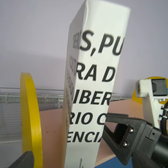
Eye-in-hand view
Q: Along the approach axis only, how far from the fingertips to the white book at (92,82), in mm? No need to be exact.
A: 40mm more.
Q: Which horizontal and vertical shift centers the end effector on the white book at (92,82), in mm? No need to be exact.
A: 12mm right and 49mm up should do it.
